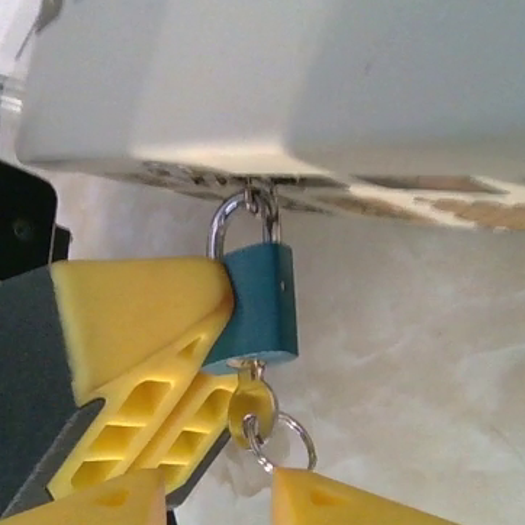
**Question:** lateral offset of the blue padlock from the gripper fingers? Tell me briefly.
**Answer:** 0.008 meters to the right, roughly.

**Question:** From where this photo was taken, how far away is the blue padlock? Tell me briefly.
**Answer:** Maybe 0.117 meters.

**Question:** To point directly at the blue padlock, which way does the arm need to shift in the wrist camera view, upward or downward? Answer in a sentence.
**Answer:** I'd say up.

